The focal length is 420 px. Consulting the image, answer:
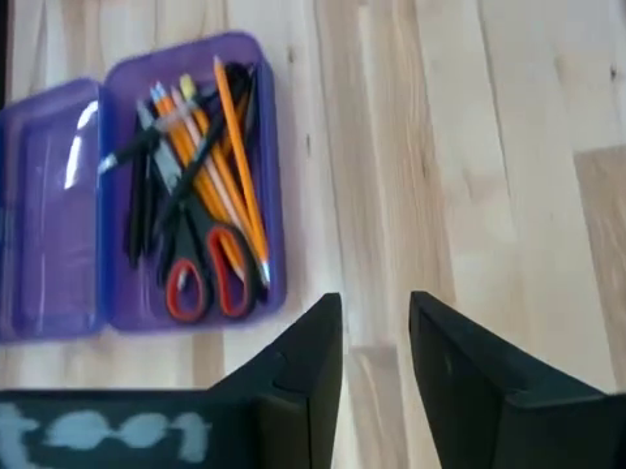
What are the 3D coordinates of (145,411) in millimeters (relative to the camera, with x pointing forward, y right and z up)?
(36, -14, -15)

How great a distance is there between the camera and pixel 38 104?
15.66 inches

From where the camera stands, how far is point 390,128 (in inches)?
12.16

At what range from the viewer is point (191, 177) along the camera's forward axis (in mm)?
320

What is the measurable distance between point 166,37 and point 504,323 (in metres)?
0.37

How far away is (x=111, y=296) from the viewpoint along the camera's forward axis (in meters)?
0.33

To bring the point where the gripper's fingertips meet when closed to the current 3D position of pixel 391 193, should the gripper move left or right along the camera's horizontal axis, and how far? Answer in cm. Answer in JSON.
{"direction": "right", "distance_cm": 4.0}

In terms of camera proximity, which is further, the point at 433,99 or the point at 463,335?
the point at 433,99

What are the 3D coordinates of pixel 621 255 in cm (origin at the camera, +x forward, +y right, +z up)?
(25.1, 19.4, -1.3)

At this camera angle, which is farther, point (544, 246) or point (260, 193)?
point (260, 193)

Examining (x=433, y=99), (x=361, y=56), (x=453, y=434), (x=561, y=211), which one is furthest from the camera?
(x=361, y=56)

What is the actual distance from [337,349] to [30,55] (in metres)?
0.49

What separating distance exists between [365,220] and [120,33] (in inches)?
11.63

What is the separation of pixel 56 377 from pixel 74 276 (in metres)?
0.09

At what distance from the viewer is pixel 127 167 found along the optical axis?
354 millimetres

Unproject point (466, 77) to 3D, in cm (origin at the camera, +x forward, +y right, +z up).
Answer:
(29.7, 11.1, 11.3)

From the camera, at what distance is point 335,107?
1.066 feet

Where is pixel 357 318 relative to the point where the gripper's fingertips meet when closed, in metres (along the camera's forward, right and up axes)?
(0.188, 0.015, -0.039)

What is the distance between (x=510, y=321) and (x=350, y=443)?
0.14m

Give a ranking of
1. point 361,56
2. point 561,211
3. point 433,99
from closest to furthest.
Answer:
point 561,211, point 433,99, point 361,56

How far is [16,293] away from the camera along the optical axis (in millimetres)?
391

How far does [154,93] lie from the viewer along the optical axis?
0.36 meters

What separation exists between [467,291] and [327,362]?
0.748 feet

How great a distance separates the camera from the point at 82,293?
0.37 meters

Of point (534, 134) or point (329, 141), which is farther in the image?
point (329, 141)

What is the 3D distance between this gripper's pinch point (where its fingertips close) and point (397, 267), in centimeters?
18.9

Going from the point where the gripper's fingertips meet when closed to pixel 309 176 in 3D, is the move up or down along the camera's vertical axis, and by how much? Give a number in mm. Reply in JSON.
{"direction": "up", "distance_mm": 64}
